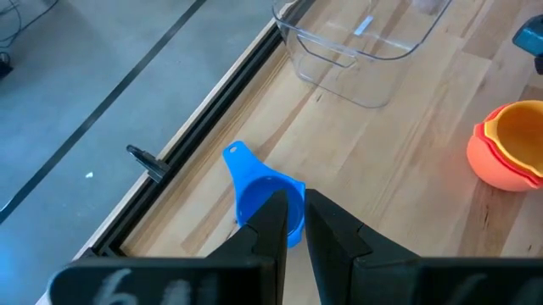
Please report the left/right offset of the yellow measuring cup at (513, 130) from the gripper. 229mm right
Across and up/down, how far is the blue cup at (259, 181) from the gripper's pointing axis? 26mm left and 77mm down
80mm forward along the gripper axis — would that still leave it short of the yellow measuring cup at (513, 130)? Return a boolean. True
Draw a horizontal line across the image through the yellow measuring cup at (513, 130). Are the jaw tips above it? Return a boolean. False
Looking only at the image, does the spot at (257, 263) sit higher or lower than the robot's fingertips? Lower
